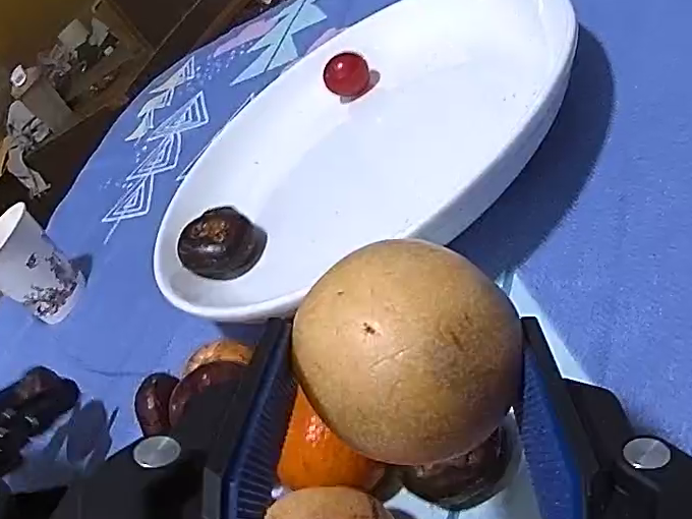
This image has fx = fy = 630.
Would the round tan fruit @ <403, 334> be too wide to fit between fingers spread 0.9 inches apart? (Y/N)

Y

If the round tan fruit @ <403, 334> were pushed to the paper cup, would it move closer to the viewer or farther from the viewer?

farther

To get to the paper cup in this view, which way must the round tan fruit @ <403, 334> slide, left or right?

left

